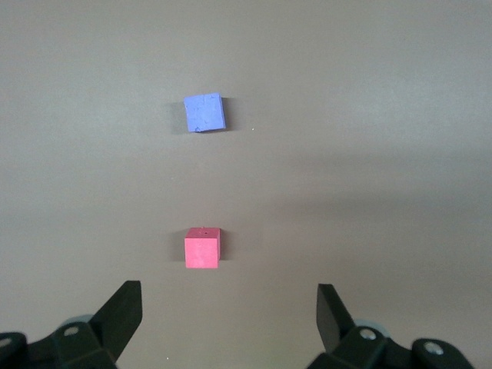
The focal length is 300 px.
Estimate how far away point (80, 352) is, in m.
0.09
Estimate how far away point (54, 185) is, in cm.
58.2
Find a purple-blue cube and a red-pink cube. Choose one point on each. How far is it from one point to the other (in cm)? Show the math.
Purple-blue cube: pixel (205, 113), depth ≈ 50.3 cm
Red-pink cube: pixel (201, 247), depth ≈ 55.1 cm
Gap in the image plane ≈ 23.7 cm
Depth gap = 55.1 − 50.3 = 4.8 cm
Straight-line distance = √(gap in the image plane² + depth gap²) = √(23.7² + 4.8²) = 24.2 cm
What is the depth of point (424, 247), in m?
0.61
